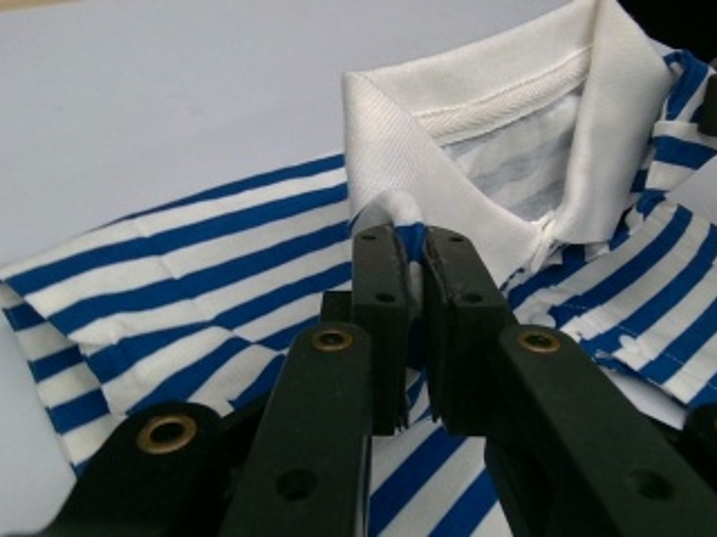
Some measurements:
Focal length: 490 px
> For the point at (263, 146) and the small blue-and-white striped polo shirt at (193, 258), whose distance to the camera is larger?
The point at (263, 146)
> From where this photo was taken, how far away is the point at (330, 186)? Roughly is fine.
About 224 millimeters
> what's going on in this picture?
a black two-fingered gripper is pinching a blue-and-white striped shirt with a white collar, which is lying on a pale surface.
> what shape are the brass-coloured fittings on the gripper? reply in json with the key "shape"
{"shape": "round"}
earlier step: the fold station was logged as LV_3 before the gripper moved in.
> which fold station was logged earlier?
the fold station logged earlier was LV_3.
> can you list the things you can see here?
there's a striped collared shirt, a black gripper and a pale surface.
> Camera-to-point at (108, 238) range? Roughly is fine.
About 169 millimeters
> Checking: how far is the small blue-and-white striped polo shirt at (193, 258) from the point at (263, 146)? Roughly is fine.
About 82 millimeters
